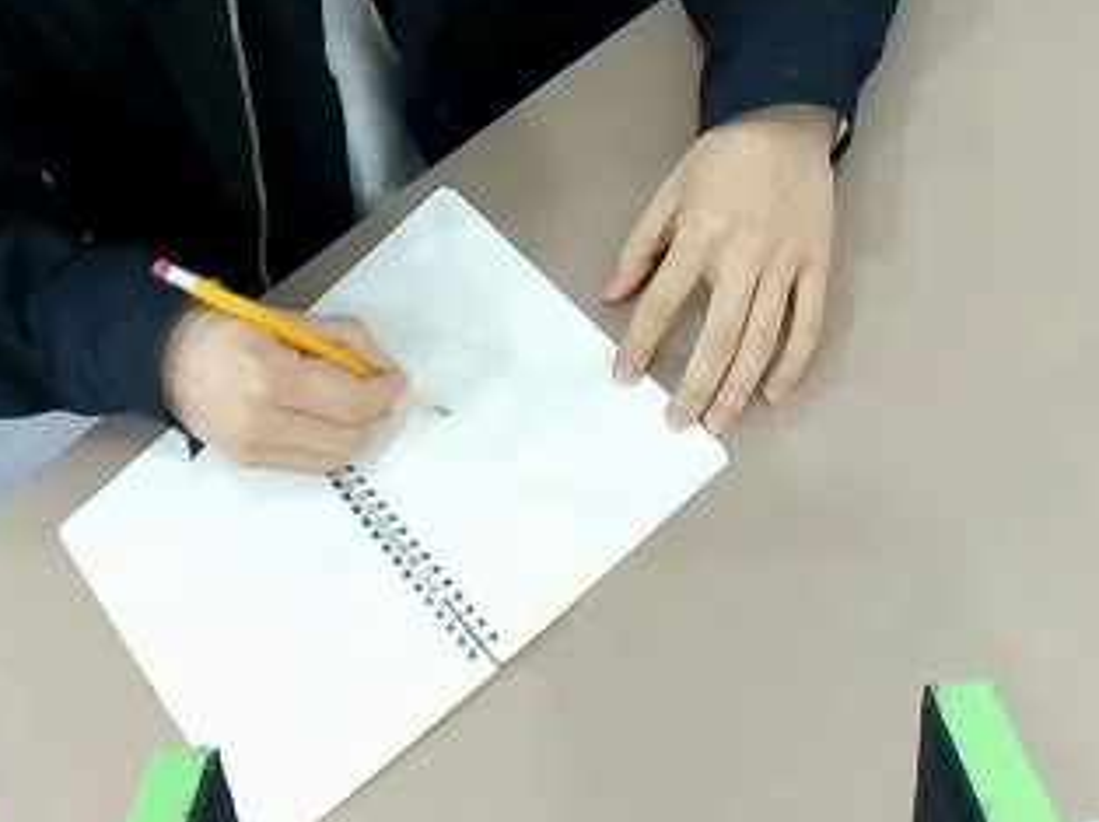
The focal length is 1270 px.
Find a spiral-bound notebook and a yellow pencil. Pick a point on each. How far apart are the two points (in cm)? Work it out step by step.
Spiral-bound notebook: at (309, 620), depth ≈ 58.5 cm
Yellow pencil: at (176, 278), depth ≈ 55.9 cm
Offset across the image ≈ 16.9 cm
Depth offset = 58.5 - 55.9 = 2.6 cm
Distance = sqrt(offset across the image^2 + depth offset^2) = sqrt(16.9^2 + 2.6^2) = 17.1 cm
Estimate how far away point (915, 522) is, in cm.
52.9
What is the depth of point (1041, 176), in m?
0.568
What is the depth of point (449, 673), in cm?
55.9
